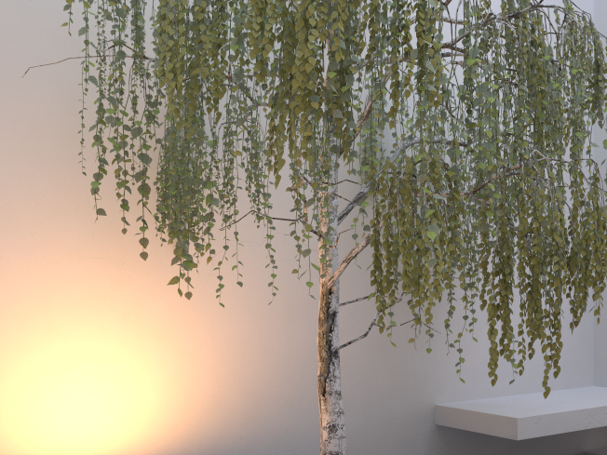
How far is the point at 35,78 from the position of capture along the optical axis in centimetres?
339

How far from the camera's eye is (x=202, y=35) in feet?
8.18

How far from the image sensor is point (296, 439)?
3654 mm

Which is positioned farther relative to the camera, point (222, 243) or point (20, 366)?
point (222, 243)

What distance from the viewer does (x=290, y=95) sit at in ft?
7.82

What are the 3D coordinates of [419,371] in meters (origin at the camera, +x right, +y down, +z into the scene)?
(0.58, 0.73, 3.95)

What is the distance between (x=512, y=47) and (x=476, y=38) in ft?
1.67

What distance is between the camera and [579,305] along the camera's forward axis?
2733 mm

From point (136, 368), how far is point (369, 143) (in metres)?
1.48

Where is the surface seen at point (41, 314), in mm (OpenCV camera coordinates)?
(-964, 343, 3304)

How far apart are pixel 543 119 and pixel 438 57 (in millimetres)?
773

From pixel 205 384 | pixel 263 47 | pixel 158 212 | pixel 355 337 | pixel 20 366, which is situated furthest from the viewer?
pixel 355 337

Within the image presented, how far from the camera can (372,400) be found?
3.83 meters

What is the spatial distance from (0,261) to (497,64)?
1.96 meters

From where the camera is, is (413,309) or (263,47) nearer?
(263,47)

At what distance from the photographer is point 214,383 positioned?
353 centimetres

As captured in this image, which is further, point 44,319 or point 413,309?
point 413,309

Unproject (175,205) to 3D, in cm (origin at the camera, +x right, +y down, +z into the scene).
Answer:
(-39, -6, 265)

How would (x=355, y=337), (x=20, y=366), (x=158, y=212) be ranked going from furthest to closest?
(x=355, y=337), (x=20, y=366), (x=158, y=212)

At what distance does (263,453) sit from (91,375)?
80 cm

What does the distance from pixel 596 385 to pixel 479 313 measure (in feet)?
3.24

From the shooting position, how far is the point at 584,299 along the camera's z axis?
2.39 meters

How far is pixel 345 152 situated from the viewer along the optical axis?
234 centimetres
